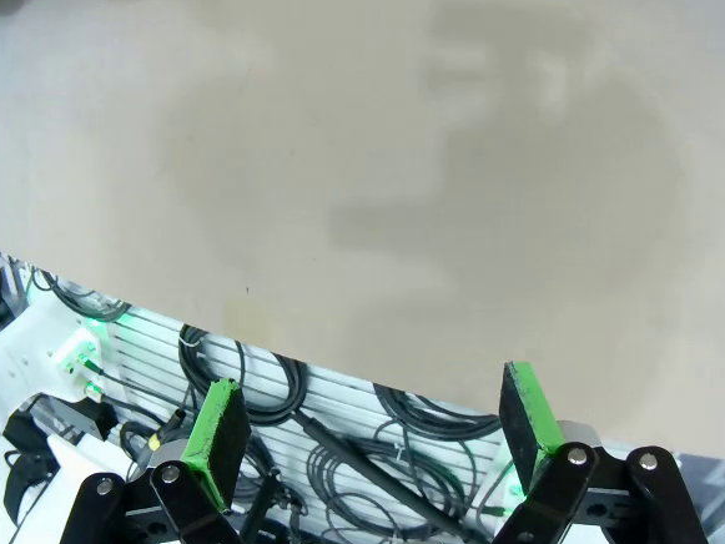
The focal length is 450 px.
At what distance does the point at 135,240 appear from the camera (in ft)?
1.260

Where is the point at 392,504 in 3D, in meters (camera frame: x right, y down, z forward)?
(0.044, 0.331, 0.589)

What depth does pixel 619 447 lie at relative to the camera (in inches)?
10.38

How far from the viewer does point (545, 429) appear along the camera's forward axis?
0.319 feet

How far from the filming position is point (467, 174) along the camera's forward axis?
0.244m

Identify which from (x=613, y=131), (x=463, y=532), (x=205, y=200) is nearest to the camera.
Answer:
(x=613, y=131)

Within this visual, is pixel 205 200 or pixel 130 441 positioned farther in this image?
pixel 130 441

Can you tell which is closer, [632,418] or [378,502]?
[632,418]

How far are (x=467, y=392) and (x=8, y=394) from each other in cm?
55.7

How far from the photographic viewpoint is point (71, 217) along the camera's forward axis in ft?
1.259

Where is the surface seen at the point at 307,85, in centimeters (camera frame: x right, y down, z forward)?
(-3.3, -11.4, 26.1)

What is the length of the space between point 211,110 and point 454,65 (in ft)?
0.567

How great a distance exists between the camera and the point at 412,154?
252 mm

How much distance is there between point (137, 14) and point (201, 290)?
0.235 metres

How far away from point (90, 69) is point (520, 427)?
1.290 feet

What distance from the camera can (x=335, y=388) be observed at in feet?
1.786

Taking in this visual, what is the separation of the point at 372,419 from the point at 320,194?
34.5 cm

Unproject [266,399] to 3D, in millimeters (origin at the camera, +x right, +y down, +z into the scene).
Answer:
(-130, 173, 590)

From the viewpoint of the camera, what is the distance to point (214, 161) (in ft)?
1.028

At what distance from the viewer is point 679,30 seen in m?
0.163

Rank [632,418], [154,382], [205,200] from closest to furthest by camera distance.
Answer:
1. [632,418]
2. [205,200]
3. [154,382]

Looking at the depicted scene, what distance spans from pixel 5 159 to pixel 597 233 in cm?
54.0

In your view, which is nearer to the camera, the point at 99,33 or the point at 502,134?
the point at 502,134
